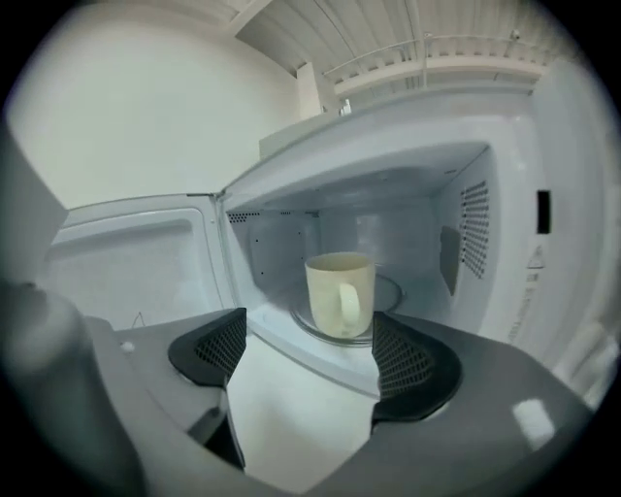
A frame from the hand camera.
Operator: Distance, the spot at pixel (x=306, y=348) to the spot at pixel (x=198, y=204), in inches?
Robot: 9.2
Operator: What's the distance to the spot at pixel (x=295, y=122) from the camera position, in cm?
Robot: 111.2
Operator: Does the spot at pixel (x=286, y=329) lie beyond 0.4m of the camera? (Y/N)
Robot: N
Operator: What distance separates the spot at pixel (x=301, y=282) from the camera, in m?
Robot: 0.328
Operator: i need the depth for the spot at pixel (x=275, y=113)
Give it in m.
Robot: 0.921
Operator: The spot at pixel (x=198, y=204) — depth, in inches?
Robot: 6.7
